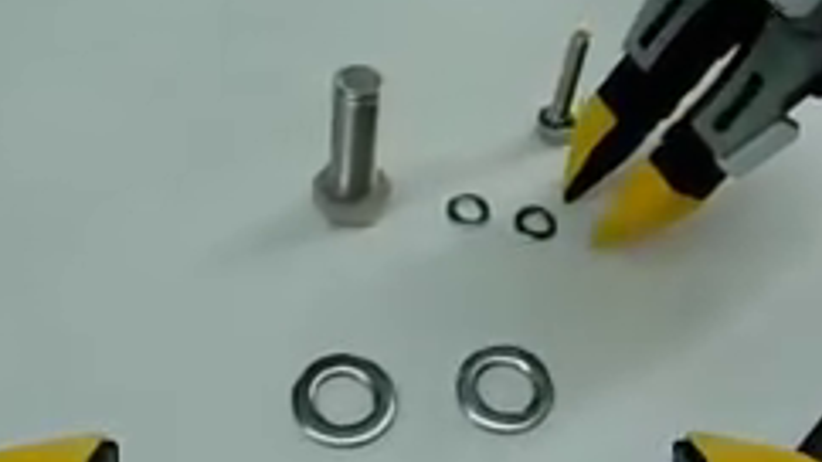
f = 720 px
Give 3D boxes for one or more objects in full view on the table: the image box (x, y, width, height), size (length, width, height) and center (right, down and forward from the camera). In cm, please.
- large metal bolt: [312, 65, 79, 163]; [2.9, 1.9, 6.7]; [-2.2, -2.9, 28.4] cm

